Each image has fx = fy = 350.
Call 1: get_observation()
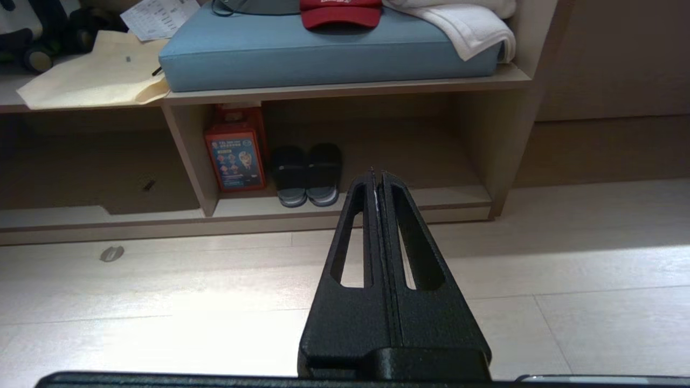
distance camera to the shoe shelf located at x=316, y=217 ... 98.3cm
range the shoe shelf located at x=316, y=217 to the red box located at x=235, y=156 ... 28.0cm
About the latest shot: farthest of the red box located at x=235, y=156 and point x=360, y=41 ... the red box located at x=235, y=156
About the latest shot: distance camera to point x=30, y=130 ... 129.3cm
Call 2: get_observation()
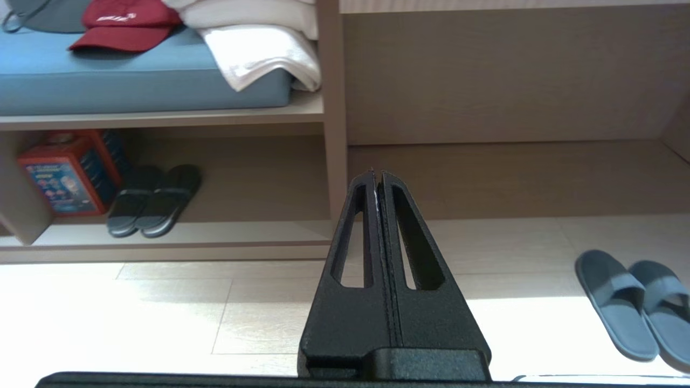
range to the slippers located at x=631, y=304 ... 78.6cm
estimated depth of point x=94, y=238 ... 91.0cm
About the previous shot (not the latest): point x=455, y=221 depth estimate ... 102.7cm
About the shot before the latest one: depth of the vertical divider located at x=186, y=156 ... 83.0cm
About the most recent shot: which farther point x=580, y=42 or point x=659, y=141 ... point x=659, y=141
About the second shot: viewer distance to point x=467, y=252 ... 93.9cm
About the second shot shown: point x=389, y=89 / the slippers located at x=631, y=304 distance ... 87.8cm
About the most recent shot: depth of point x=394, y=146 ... 130.4cm
